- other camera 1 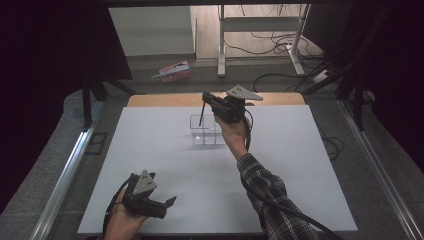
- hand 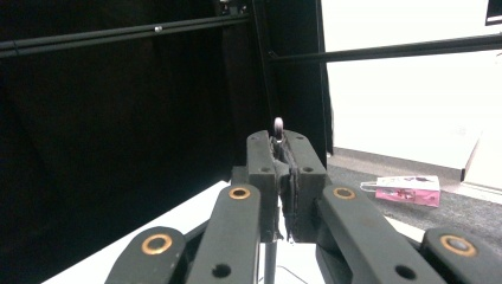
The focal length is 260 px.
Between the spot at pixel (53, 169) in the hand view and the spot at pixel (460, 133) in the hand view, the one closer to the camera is the spot at pixel (53, 169) in the hand view.
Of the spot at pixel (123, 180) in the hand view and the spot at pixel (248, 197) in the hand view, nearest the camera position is the spot at pixel (248, 197) in the hand view.
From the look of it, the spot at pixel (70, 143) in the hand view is 0.94m from the camera.
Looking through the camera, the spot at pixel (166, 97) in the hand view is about 1.12m away.
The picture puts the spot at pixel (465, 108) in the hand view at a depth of 1.31m.
